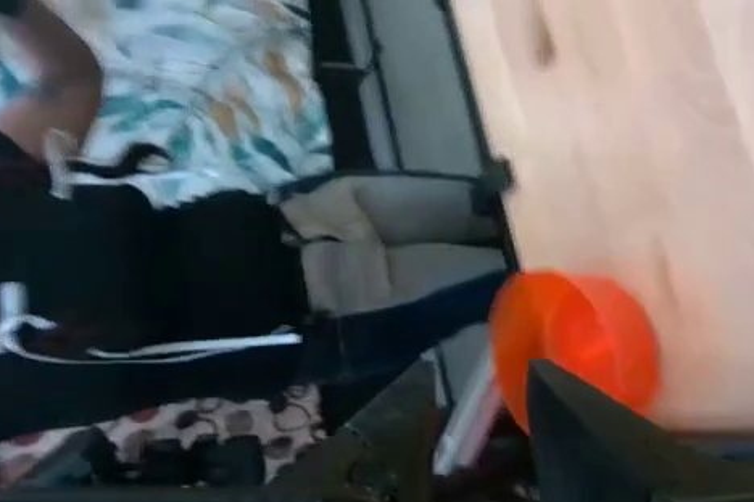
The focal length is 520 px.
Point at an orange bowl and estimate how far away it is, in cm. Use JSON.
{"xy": [574, 348], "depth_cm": 35.6}
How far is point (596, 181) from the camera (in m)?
0.344
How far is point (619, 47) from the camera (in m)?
0.311
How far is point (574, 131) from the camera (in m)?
0.355
